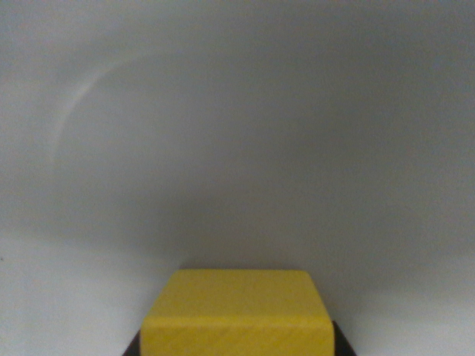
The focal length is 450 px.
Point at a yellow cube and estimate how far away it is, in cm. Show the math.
Location: (210, 311)
Edge pixels: (149, 312), (326, 312)
Size in pixels = 326 - 149 = 177 px
Real size: about 4.4 cm
Depth = focal length * real size / size in pixels = 450 * 4.4 / 177 = 11.2 cm
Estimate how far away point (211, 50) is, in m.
0.136
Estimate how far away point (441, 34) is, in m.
0.133
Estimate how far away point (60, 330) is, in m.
0.148
